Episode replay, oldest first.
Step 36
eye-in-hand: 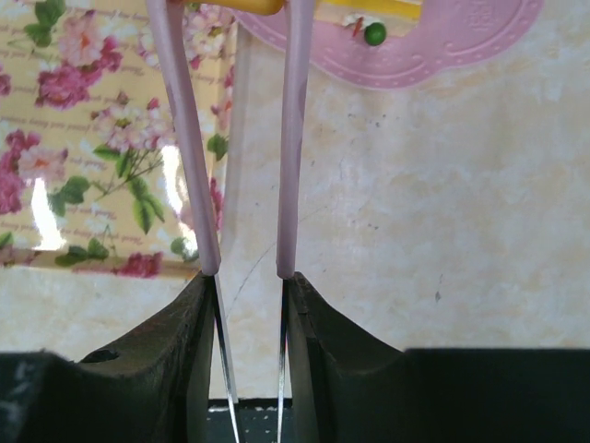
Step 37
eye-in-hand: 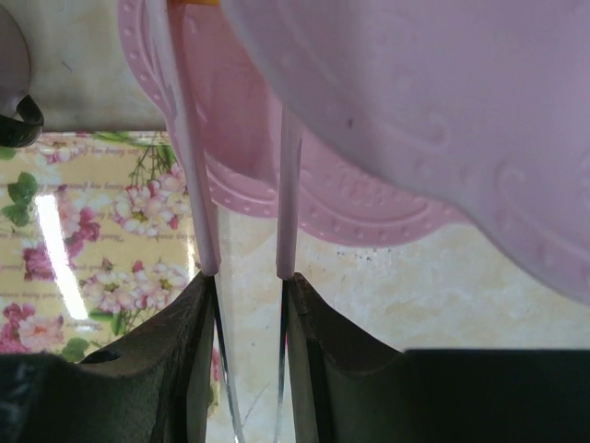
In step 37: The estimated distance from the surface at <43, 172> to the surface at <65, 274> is 7.2 cm.
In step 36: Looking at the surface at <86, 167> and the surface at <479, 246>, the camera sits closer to the surface at <86, 167>.
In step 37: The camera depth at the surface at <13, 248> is 25.8 cm.
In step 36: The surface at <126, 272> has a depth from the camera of 27.5 cm.
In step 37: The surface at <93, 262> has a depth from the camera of 26.6 cm.
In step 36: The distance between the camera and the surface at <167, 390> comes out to 5.6 cm.
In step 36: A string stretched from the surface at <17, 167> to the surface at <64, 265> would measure 7.6 cm.
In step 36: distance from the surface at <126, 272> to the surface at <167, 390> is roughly 24.2 cm
